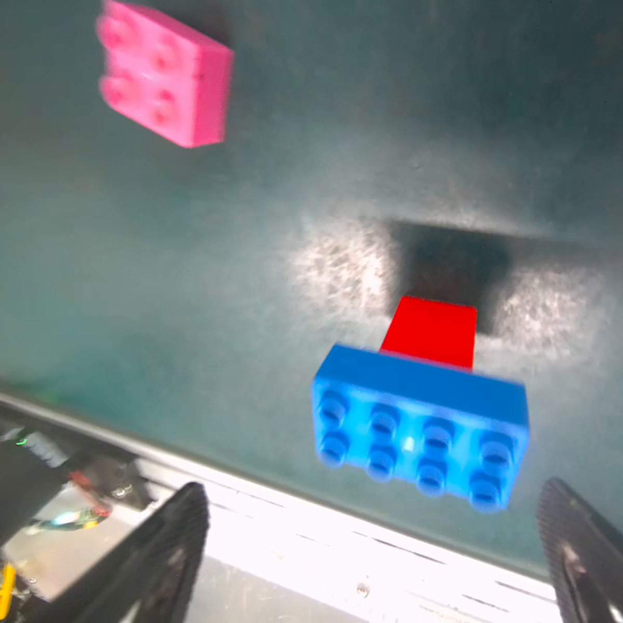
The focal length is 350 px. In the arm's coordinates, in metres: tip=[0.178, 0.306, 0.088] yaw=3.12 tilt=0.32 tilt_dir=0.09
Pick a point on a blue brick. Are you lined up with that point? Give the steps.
Blue brick: pixel (428, 424)
Where the gripper would land: (383, 447)
Offset right in the picture ≈ 0.013 m
Offset up in the picture ≈ 0.011 m
Picture right, in the arm's axes = (cos(yaw), sin(yaw)) = (cos(3.12), sin(3.12)) = (-1.000, 0.022)
Picture up, in the arm's axes = (-sin(yaw), cos(yaw)) = (-0.022, -1.000)
Move = offset right × picture right + offset up × picture up = 0.013 × (-1.000, 0.022) + 0.011 × (-0.022, -1.000) = (-0.013, -0.011) m
New position = tip + move = (0.178, 0.306) + (-0.013, -0.011) = (0.165, 0.295) m
Distance to move = √((-0.013)² + (-0.011)²) = 0.017 m
Lined up (within 0.02 m)? 0.017 < 0.02, so yes
